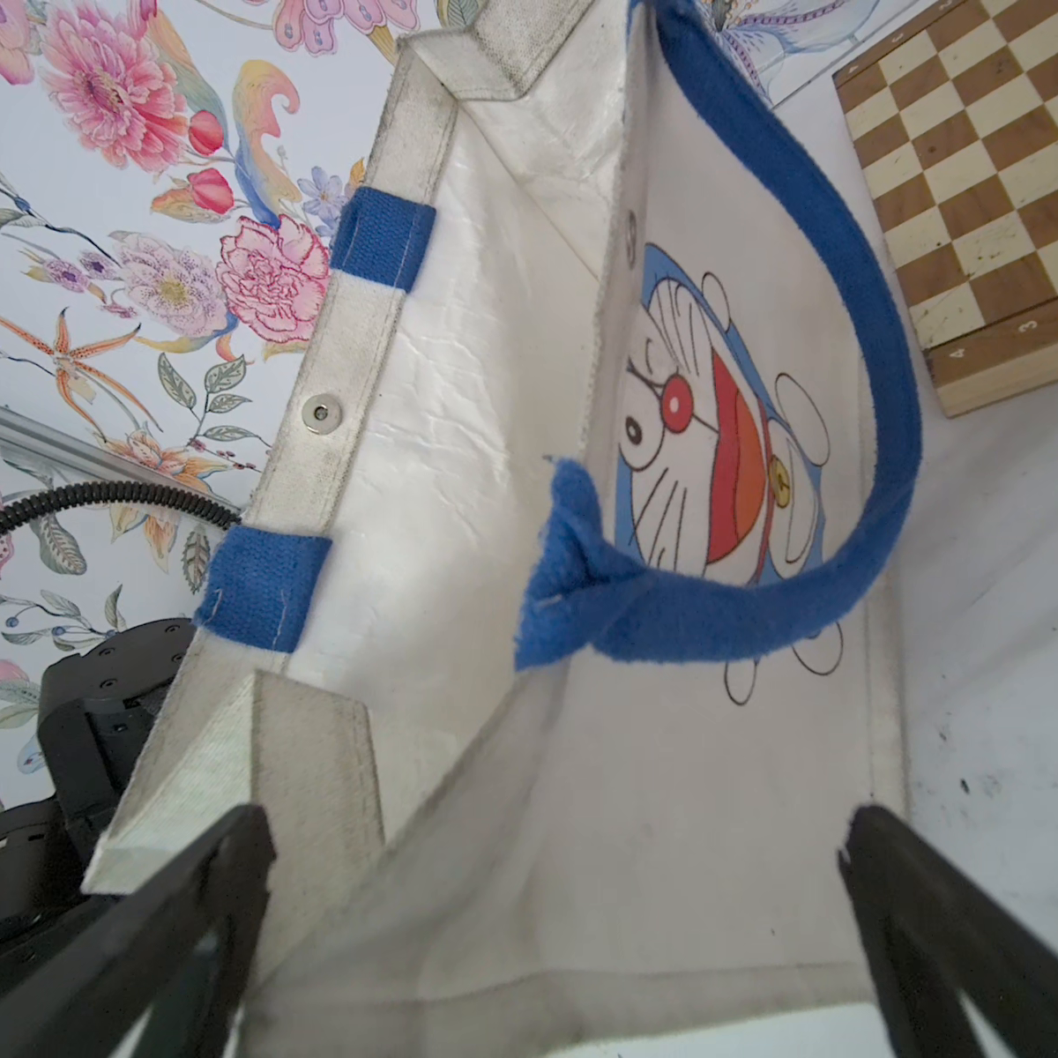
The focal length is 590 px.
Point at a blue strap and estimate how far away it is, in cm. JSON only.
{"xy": [383, 233], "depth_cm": 25.5}
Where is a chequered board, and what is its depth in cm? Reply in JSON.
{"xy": [1036, 185], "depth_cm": 26.5}
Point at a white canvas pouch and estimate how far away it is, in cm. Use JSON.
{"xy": [659, 324], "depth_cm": 16.7}
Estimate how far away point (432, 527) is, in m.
0.244
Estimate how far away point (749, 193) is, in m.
0.221
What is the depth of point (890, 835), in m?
0.085
